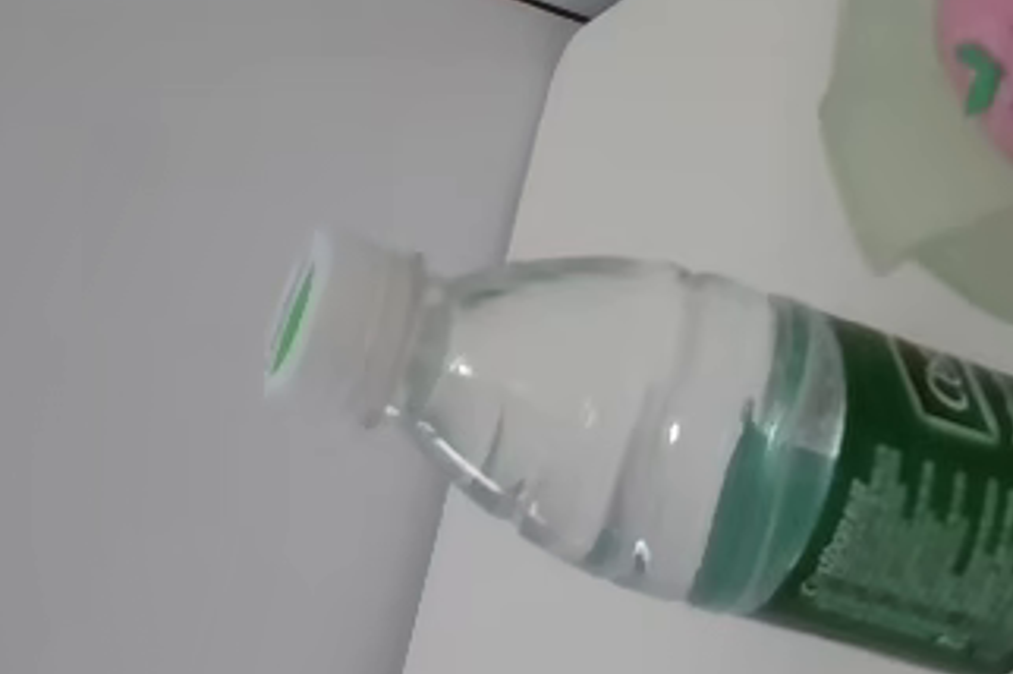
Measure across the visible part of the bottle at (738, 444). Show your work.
Real span: about 5.6 cm
Opposite edges: (691, 603), (782, 301)
Span in pixels = sqrt((782 - 691)^2 + (603 - 301)^2) = 315 px
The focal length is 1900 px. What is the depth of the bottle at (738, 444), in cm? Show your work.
Depth = focal length * real span / span in pixels = 1900 * 5.6 / 315 = 33.8 cm
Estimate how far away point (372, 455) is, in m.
0.82
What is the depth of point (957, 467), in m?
0.34
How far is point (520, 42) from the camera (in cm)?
87.9
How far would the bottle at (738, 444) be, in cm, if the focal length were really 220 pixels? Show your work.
Depth = focal length * real span / span in pixels = 220 * 5.6 / 315 = 3.9 cm
